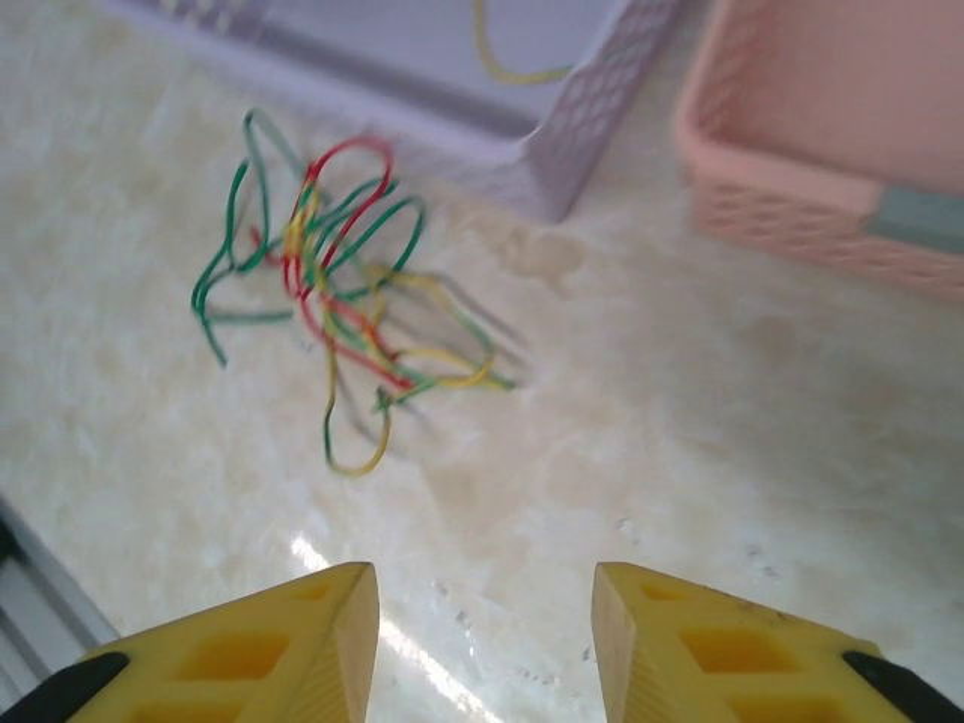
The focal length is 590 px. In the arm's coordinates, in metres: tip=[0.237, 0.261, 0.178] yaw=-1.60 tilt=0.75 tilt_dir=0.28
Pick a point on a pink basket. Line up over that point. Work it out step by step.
Pink basket: pixel (821, 116)
Where the gripper would land: (593, 548)
Gap right in the picture ≈ 0.111 m
Gap up in the picture ≈ 0.182 m
Picture right, in the arm's axes = (cos(yaw), sin(yaw)) = (cos(-1.60), sin(-1.60)) = (-0.029, -1.000)
Picture up, in the arm's axes = (-sin(yaw), cos(yaw)) = (1.000, -0.029)
Move = gap right * picture right + gap up * picture up = 0.111 * (-0.029, -1.000) + 0.182 * (1.000, -0.029) = (0.179, -0.116) m
Target = tip + move = (0.237, 0.261) + (0.179, -0.116) = (0.416, 0.145) m
Length of the move = sqrt(0.179^2 + (-0.116)^2) = 0.213 m
Lined up to begin with (within 0.02 m)? 0.213 >= 0.02, so no
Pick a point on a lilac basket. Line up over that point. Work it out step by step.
Lilac basket: pixel (386, 68)
Where the gripper would land: (593, 548)
Gap right in the picture ≈ -0.100 m
Gap up in the picture ≈ 0.258 m
Picture right, in the arm's axes = (cos(yaw), sin(yaw)) = (cos(-1.60), sin(-1.60)) = (-0.029, -1.000)
Picture up, in the arm's axes = (-sin(yaw), cos(yaw)) = (1.000, -0.029)
Move = gap right * picture right + gap up * picture up = -0.100 * (-0.029, -1.000) + 0.258 * (1.000, -0.029) = (0.261, 0.093) m
Target = tip + move = (0.237, 0.261) + (0.261, 0.093) = (0.498, 0.354) m
Length of the move = sqrt(0.261^2 + 0.093^2) = 0.277 m
Lined up to begin with (within 0.02 m)? 0.277 >= 0.02, so no
